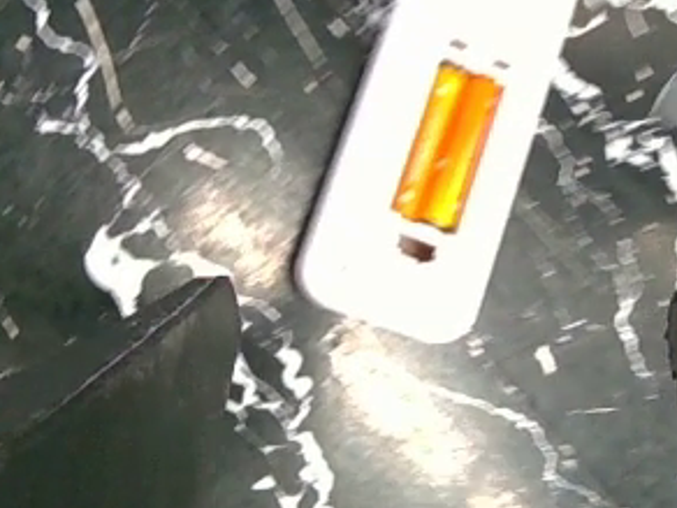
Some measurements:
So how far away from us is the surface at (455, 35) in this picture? It's 24.0 centimetres away.
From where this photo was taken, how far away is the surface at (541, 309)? It's about 26.7 centimetres away.
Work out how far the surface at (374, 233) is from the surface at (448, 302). Close to 2.7 centimetres.
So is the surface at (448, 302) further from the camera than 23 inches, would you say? no
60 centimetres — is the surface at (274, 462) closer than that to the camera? yes
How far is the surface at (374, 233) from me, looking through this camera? Depth: 23.6 centimetres.
